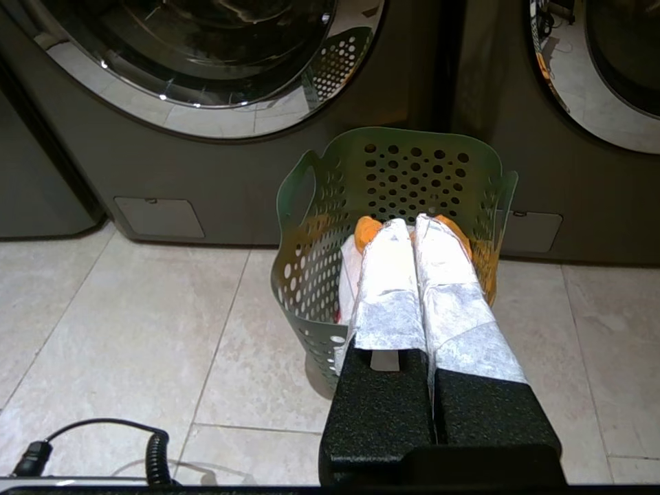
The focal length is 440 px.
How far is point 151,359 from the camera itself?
839 mm

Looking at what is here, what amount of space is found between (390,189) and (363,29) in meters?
0.28

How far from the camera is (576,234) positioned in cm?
81.2

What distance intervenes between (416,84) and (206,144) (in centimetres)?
36.9

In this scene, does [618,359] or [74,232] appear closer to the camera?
[618,359]

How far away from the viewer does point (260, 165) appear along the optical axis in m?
0.81

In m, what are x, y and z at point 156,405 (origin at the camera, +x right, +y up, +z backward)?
(-0.292, -0.268, -0.778)

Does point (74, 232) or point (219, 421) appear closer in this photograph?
point (219, 421)

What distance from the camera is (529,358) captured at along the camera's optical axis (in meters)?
0.76

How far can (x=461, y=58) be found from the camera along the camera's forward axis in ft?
2.06

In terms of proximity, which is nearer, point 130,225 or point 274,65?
point 274,65

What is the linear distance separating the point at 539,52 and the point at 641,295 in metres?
0.55

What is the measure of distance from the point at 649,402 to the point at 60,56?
1078 mm

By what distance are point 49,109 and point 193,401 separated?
1.781 feet

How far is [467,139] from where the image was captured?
0.69 meters

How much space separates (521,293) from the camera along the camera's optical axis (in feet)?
2.79

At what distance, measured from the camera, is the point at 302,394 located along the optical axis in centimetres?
76.1

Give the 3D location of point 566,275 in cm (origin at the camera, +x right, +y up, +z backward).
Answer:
(48.3, -5.7, -86.5)

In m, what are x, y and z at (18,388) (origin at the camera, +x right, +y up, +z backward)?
(-0.545, -0.247, -0.829)

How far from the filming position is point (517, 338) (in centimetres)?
79.3

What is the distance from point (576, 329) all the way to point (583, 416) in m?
0.17
